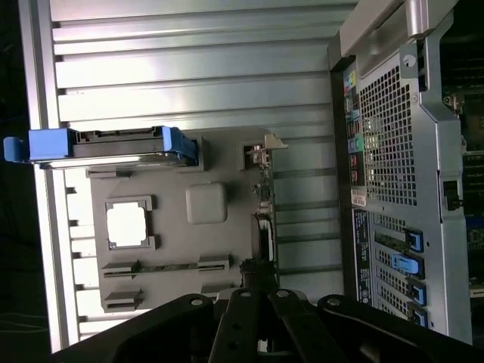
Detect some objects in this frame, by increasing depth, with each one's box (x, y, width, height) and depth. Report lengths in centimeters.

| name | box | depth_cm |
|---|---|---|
| gray square block | [186, 183, 42, 42] | 21.7 |
| silver computer case | [328, 0, 144, 343] | 22.6 |
| silver square processor | [107, 202, 40, 46] | 34.1 |
| gray plastic board | [91, 128, 176, 181] | 35.8 |

